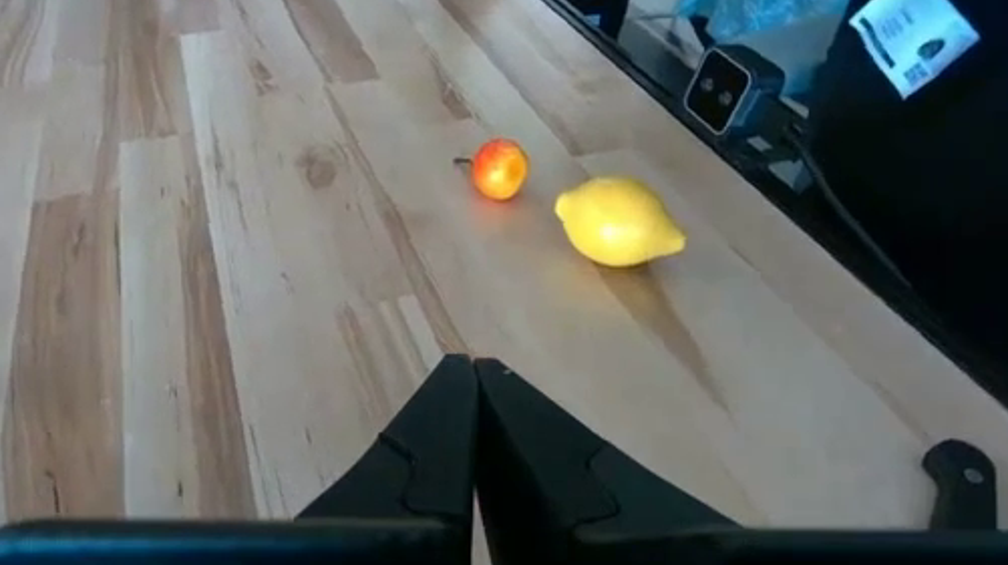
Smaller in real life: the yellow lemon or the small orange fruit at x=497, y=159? The small orange fruit
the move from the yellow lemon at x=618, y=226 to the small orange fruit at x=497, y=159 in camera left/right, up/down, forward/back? 5.2 cm left, 4.0 cm up, 4.4 cm forward
